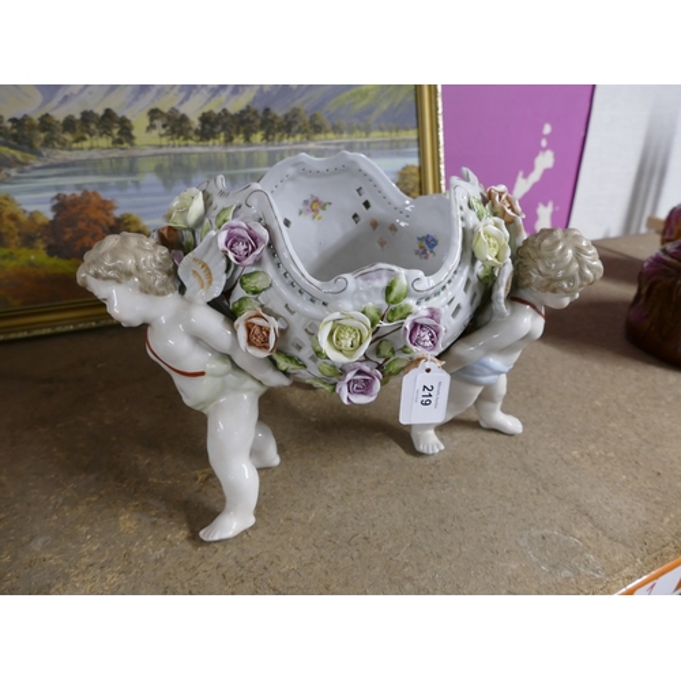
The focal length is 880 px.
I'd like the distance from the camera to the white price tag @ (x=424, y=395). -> around 56.5 cm
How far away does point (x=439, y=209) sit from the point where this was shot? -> around 62.7 cm
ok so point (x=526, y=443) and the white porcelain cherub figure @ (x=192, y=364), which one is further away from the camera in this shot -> point (x=526, y=443)
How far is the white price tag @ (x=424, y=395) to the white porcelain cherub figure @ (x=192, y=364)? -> around 14.9 cm
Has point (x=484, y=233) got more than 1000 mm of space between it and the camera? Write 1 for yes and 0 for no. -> 0
